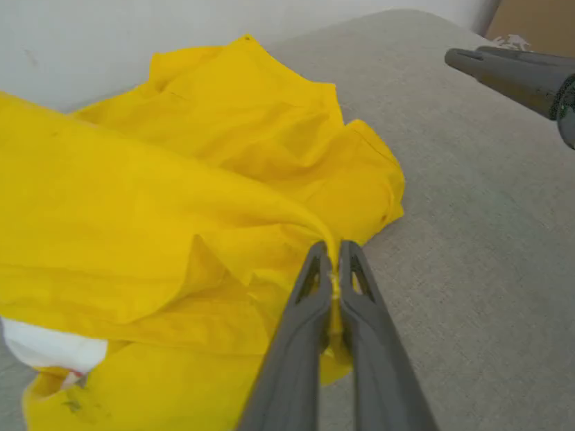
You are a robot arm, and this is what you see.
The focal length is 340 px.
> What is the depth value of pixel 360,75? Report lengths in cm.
33 centimetres
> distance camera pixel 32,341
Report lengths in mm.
171 millimetres
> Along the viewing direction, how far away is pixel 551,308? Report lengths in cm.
20 centimetres
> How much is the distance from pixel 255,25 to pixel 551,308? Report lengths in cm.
51 centimetres
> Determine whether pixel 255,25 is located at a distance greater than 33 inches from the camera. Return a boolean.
false
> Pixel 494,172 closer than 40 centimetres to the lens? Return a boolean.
true
